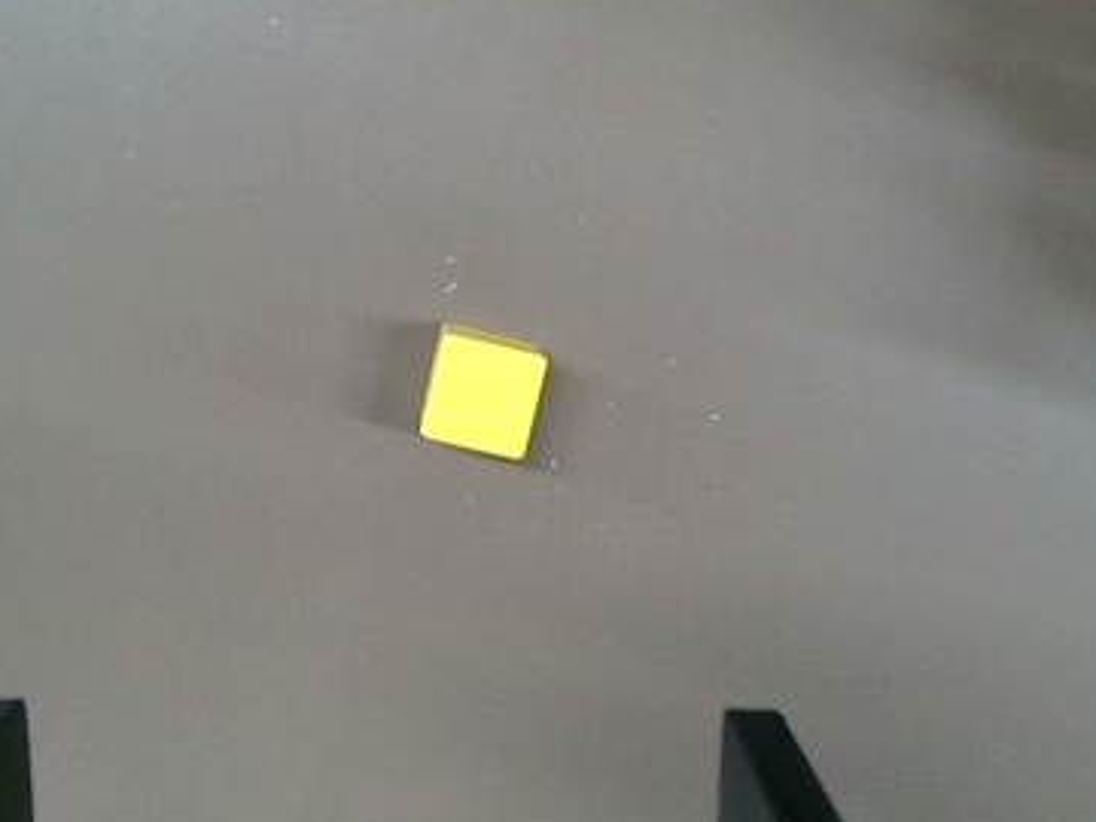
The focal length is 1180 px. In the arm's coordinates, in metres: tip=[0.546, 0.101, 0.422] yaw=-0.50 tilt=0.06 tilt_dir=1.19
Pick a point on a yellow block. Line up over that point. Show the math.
Yellow block: pixel (488, 379)
Spot straight below the gripper: (439, 389)
Gap right in the picture ≈ 0.023 m
Gap up in the picture ≈ 0.004 m
Picture right, in the arm's axes = (cos(yaw), sin(yaw)) = (cos(-0.50), sin(-0.50)) = (0.878, -0.479)
Picture up, in the arm's axes = (-sin(yaw), cos(yaw)) = (0.479, 0.878)
Move = gap right × picture right + gap up × picture up = 0.023 × (0.878, -0.479) + 0.004 × (0.479, 0.878) = (0.022, -0.008) m
New position = tip + move = (0.546, 0.101) + (0.022, -0.008) = (0.568, 0.093) m
Distance to move = √(0.022² + (-0.008)²) = 0.023 m
Lined up already (within 0.02 m)? 0.023 ≥ 0.02, so no
